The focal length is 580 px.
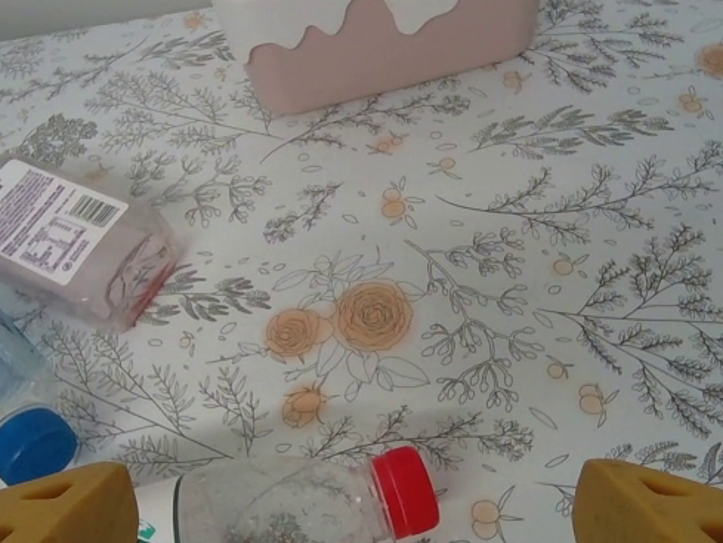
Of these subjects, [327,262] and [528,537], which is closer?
[528,537]

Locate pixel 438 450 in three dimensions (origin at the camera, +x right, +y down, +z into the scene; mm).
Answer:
(33, 78, 253)

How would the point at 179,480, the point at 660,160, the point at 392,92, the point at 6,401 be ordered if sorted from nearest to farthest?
the point at 179,480 < the point at 6,401 < the point at 660,160 < the point at 392,92

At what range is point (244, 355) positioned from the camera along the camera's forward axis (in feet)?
0.949

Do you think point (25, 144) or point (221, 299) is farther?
point (25, 144)

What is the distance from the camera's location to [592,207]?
30.4 cm

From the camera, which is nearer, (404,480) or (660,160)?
(404,480)

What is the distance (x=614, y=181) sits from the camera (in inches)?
12.23

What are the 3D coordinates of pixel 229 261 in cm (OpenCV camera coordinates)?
(-7.3, -0.6, 32.1)

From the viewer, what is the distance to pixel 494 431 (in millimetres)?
253

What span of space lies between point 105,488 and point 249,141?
0.305 meters

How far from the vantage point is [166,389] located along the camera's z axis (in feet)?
0.938

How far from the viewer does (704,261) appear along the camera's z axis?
0.280 metres

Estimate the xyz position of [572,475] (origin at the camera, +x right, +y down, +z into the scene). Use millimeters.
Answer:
(87, 84, 240)

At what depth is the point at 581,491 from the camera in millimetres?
92

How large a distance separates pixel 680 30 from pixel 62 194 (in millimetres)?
375

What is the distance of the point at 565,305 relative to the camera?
0.279 metres

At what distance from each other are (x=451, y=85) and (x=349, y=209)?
10.9cm

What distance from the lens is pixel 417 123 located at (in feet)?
1.153

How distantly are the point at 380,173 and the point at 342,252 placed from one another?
55 millimetres

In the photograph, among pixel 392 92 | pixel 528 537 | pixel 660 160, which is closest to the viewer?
pixel 528 537

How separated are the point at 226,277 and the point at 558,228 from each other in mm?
176

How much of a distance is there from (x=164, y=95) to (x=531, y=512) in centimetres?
34.2
